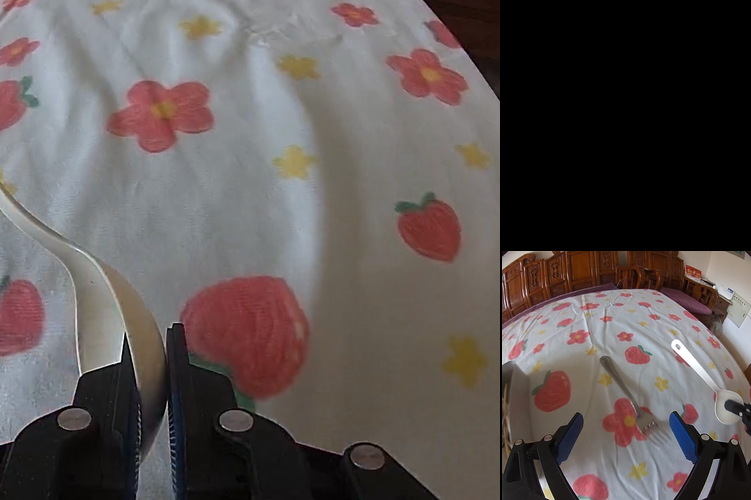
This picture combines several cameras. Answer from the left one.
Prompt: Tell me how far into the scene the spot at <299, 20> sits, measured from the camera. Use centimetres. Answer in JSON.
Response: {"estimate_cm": 26.0}

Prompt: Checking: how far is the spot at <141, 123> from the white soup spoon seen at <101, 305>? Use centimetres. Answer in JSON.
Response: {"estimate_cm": 11.4}

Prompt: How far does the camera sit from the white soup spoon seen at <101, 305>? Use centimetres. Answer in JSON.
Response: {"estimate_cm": 12.9}

